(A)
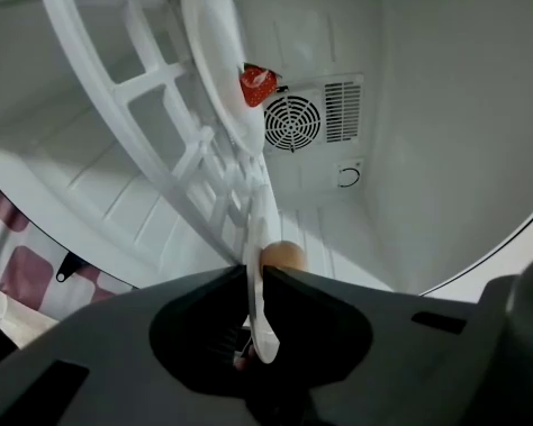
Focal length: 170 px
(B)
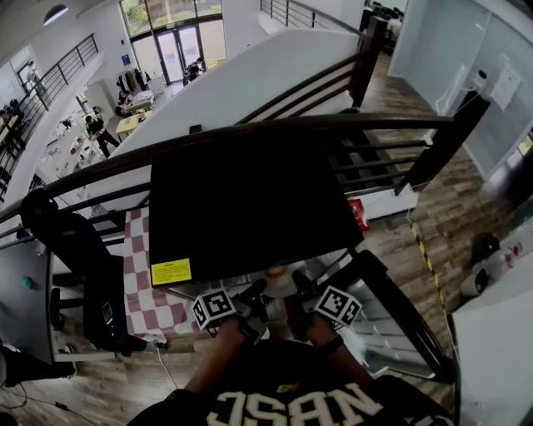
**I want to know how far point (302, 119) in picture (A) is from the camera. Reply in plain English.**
The distance from the camera to point (302, 119) in picture (A) is 0.195 metres.

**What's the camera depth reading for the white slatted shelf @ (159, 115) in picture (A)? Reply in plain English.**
From where the picture was taken, the white slatted shelf @ (159, 115) in picture (A) is about 0.197 metres away.

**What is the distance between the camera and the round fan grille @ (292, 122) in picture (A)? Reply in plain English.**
The round fan grille @ (292, 122) in picture (A) is at a depth of 0.199 metres.

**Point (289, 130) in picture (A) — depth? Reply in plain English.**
The depth of point (289, 130) in picture (A) is 0.208 metres.

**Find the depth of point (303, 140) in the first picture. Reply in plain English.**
The depth of point (303, 140) in the first picture is 0.224 metres.

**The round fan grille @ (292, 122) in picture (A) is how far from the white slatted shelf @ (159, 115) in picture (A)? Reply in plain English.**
The Euclidean distance from the white slatted shelf @ (159, 115) in picture (A) to the round fan grille @ (292, 122) in picture (A) measures 0.197 metres.

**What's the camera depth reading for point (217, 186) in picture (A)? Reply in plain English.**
Measured from the camera, point (217, 186) in picture (A) is 0.100 metres away.

